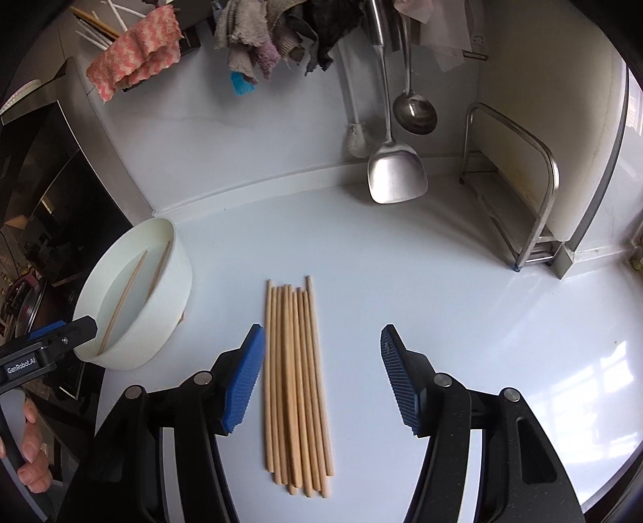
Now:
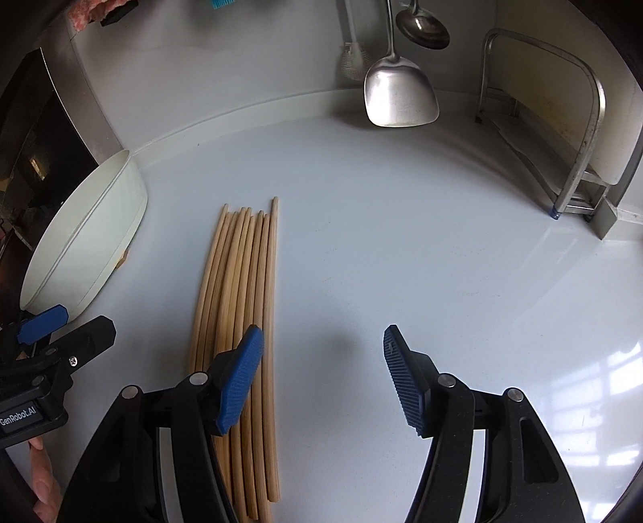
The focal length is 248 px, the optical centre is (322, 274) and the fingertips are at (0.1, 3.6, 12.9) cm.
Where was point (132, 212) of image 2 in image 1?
[185, 281]
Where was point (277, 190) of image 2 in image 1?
[307, 268]
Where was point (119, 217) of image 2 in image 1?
[177, 287]
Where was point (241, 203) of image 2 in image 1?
[281, 278]
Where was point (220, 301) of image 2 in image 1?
[282, 357]
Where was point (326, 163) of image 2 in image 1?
[342, 242]
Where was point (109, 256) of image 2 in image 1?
[172, 319]
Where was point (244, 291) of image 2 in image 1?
[299, 349]
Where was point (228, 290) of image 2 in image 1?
[287, 348]
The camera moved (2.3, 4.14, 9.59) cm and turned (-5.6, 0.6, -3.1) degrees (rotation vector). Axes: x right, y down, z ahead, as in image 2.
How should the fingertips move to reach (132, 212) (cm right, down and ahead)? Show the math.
Same point in image 1: (185, 281)
Lens distortion: too large to triangulate
Estimated depth ≈ 22.3 cm
Right of the camera ≈ -22.5 cm
Down from the camera ≈ -7.3 cm
Offset = (right, down, depth) − fingertips = (-22.5, -7.3, 22.3) − (0.1, 3.6, 12.9) = (-22.6, -10.9, 9.4) cm
Would the fingertips close on that exact spot? no
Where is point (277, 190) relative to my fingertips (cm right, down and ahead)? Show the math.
Same point in image 1: (307, 268)
Lens distortion: too large to triangulate
Estimated depth ≈ 23.0 cm
Right of the camera ≈ -4.4 cm
Down from the camera ≈ -8.1 cm
Offset = (right, down, depth) − fingertips = (-4.4, -8.1, 23.0) − (0.1, 3.6, 12.9) = (-4.5, -11.7, 10.1) cm
Would the fingertips close on that exact spot? no
